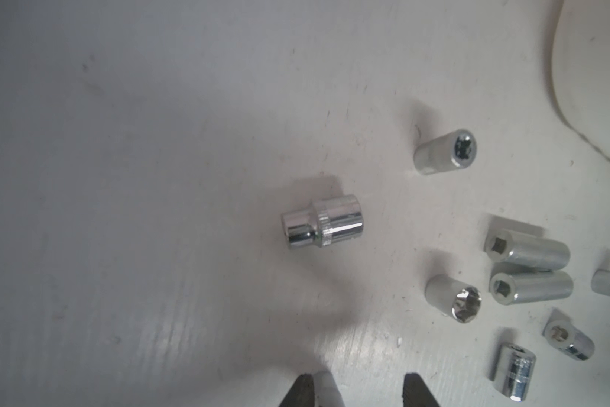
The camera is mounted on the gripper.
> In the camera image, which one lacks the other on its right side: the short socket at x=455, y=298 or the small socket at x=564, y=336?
The small socket.
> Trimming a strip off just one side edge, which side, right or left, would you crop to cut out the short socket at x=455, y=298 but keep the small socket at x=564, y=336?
Left.
